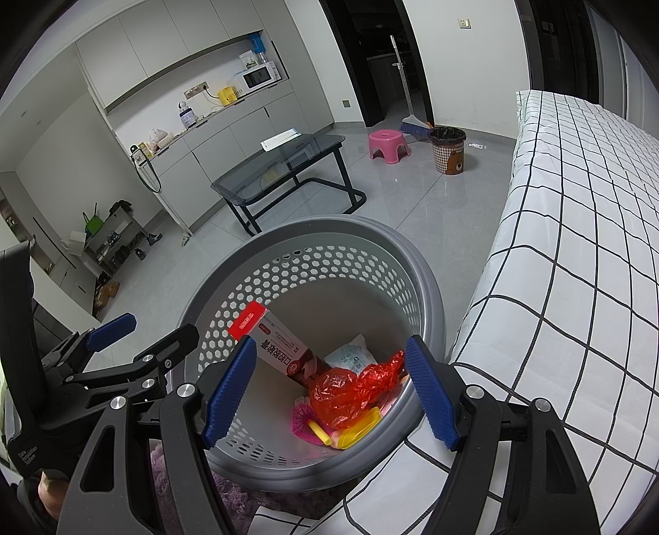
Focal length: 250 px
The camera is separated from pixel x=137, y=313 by 166cm.
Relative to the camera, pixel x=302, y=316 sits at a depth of 35cm.
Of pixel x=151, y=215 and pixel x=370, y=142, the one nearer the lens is pixel x=370, y=142.
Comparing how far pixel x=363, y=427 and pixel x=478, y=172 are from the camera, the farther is pixel x=478, y=172.
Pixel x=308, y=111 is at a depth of 234cm.
